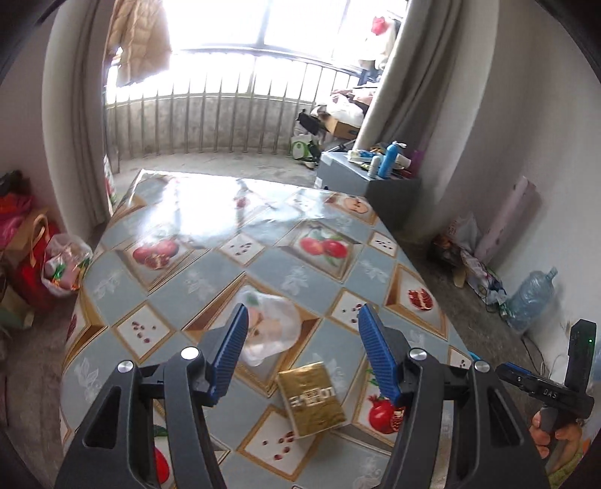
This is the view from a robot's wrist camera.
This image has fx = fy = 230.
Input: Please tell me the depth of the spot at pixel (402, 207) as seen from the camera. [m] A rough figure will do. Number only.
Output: 1.28
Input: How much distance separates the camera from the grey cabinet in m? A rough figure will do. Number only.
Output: 0.98
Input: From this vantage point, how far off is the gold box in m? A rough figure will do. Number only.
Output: 0.20
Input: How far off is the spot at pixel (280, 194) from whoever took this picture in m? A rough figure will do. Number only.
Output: 0.53
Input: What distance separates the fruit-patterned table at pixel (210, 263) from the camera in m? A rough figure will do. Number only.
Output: 0.33
